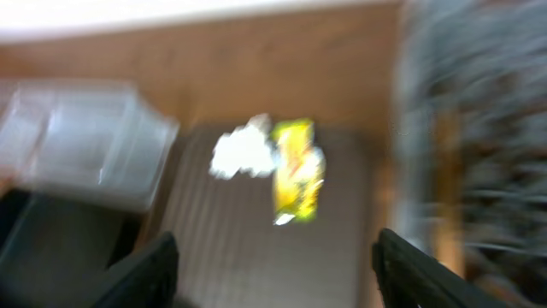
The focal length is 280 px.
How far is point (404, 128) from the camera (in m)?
0.356
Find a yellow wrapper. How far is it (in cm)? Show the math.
Position in the image: (301, 167)
Edge pixels: (297, 120), (300, 221)
Apparent span = sqrt((300 - 297)**2 + (221 - 120)**2) = 101 px
True span ~ 13.3 cm
Depth = focal length * true span / apparent span = 280 * 13.3 / 101 = 36.9 cm
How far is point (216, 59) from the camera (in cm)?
50.6
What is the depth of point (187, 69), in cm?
51.6
